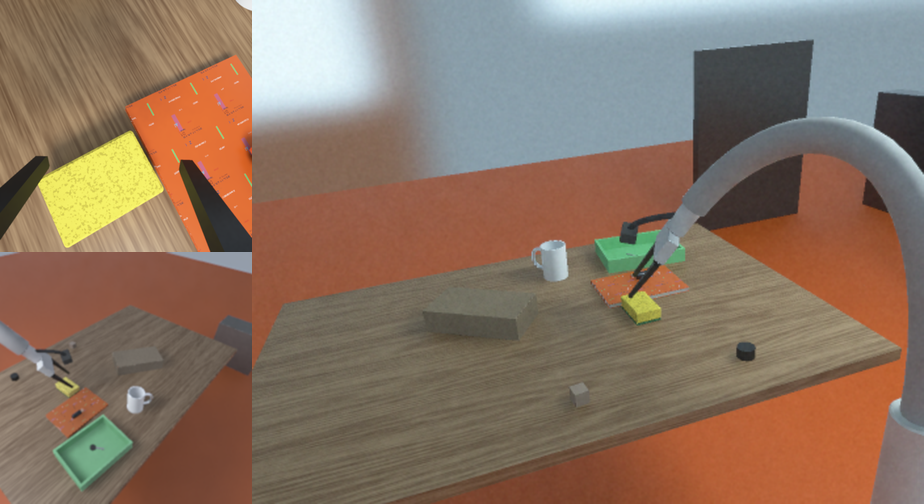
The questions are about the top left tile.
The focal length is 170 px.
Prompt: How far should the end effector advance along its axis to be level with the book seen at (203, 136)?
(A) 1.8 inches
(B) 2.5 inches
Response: B

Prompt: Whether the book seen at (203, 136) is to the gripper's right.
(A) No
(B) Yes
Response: B

